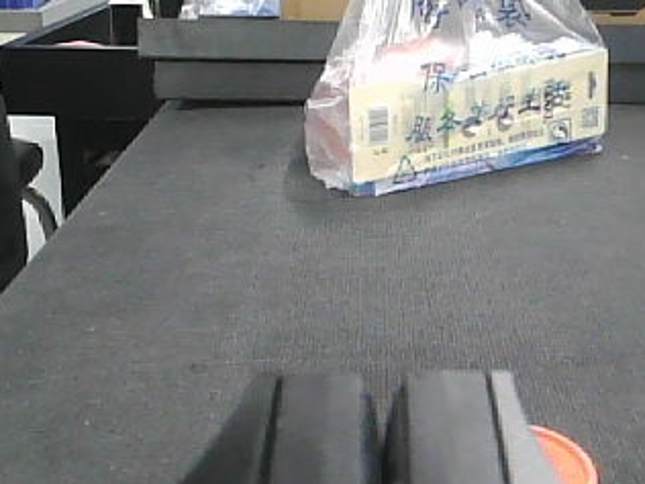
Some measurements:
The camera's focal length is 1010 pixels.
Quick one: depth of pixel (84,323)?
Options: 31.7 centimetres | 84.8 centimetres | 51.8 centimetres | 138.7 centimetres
51.8 centimetres
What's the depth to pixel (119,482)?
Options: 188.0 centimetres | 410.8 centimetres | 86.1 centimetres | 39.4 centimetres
39.4 centimetres
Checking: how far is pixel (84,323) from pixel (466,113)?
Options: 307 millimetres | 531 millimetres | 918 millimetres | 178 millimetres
307 millimetres
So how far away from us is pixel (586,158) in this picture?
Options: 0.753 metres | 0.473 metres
0.753 metres
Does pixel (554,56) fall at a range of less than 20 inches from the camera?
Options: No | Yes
No
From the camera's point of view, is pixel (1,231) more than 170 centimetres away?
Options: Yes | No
No
